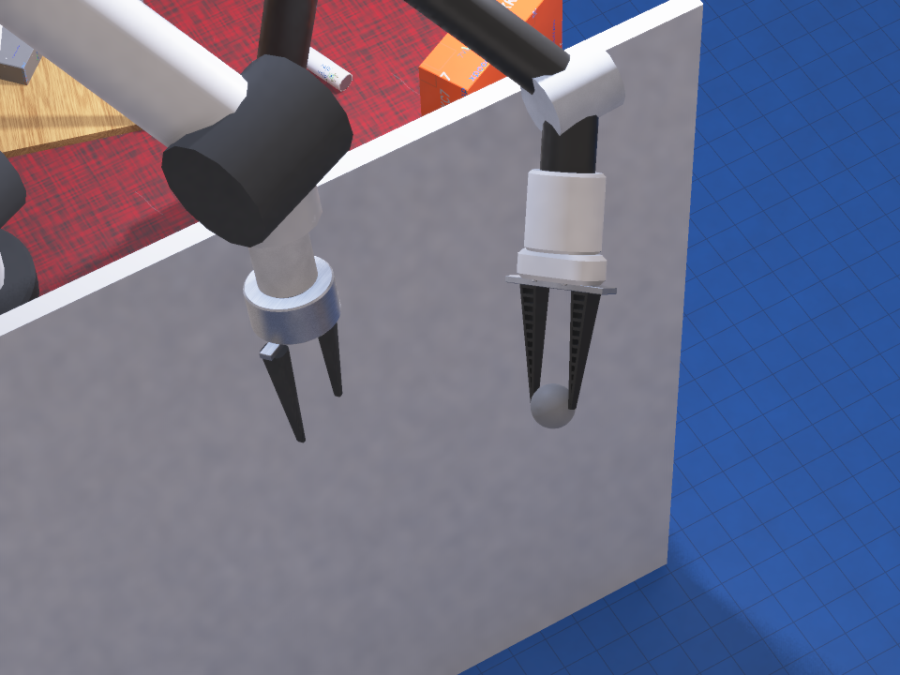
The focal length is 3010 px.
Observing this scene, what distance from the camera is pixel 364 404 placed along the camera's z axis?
3.019 m

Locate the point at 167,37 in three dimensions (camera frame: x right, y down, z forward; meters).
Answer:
(-0.230, -0.244, 2.453)

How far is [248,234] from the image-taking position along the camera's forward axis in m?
2.481

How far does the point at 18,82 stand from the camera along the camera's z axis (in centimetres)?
314.6

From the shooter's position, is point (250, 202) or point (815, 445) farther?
point (815, 445)

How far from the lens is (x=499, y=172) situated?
9.315 feet

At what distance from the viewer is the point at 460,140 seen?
2767 mm

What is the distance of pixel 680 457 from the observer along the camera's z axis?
3.747 m

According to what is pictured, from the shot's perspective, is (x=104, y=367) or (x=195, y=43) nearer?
(x=195, y=43)

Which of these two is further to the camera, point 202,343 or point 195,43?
point 202,343

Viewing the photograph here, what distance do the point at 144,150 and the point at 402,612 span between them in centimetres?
63.5

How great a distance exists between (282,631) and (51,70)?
65.6 cm

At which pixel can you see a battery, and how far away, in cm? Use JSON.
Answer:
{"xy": [328, 70], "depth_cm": 313.5}

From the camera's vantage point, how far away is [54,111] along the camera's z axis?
3.125m

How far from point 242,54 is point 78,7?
2.459 feet

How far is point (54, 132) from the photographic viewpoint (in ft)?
10.200

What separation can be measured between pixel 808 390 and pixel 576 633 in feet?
1.502

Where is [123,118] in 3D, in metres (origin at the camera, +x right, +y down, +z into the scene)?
(-0.338, -0.227, 3.117)
